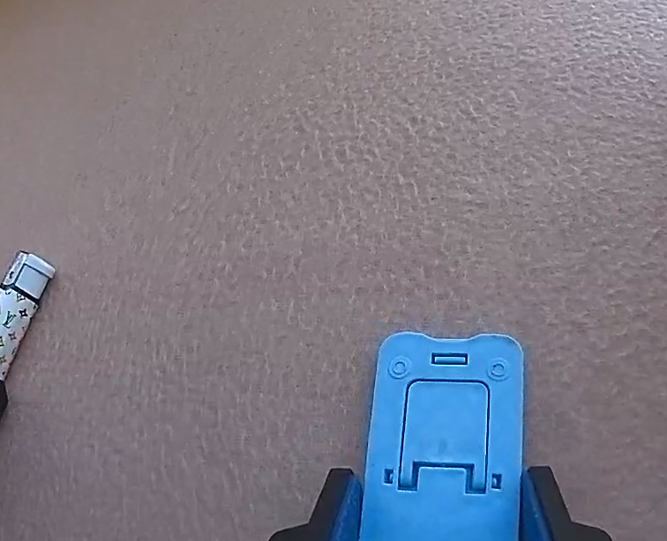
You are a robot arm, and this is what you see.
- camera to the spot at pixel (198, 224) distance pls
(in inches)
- 6.6 in
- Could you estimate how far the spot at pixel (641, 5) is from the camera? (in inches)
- 6.5 in
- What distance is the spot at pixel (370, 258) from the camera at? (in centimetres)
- 14.5 cm
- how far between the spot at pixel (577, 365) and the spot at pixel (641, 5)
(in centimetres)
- 14.5 cm
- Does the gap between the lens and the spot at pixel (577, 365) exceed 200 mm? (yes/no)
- no
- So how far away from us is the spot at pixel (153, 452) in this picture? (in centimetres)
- 14.0 cm
